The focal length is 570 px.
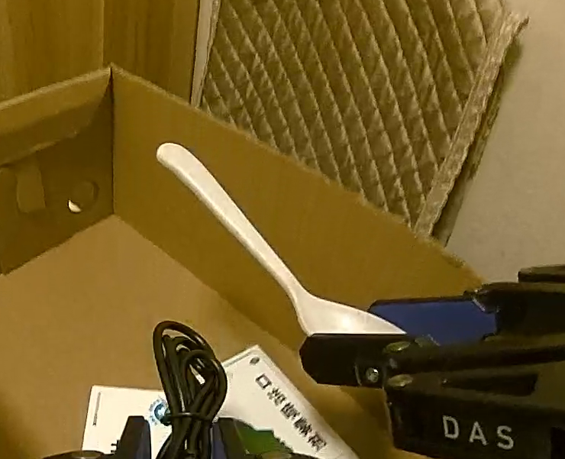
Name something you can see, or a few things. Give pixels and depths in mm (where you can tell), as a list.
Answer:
- white printed packet (271,409): 262 mm
- white plastic spoon (240,232)
- quilted cushion (356,73): 707 mm
- coiled black cable (187,393)

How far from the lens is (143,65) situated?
85.6 centimetres

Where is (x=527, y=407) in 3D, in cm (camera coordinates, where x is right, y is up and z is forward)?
(5.4, -3.6, 11.0)

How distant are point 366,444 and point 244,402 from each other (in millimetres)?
87

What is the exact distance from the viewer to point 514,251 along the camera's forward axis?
747 mm

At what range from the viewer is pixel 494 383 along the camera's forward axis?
0.427 feet

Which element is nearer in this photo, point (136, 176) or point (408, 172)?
point (136, 176)

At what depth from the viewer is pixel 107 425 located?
0.270 meters

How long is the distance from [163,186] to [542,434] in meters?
0.322

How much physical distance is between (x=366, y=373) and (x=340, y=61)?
1.948ft

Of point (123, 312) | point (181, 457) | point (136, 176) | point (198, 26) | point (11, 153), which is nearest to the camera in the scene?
point (181, 457)

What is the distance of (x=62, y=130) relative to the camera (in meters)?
0.355

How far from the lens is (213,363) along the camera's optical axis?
0.551 ft

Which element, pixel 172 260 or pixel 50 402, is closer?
pixel 50 402

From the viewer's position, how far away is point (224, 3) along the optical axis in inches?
30.42

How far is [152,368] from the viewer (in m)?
0.338

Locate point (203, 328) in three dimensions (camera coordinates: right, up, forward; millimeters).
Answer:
(-52, -66, 373)

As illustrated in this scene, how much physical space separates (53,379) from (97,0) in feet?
1.912
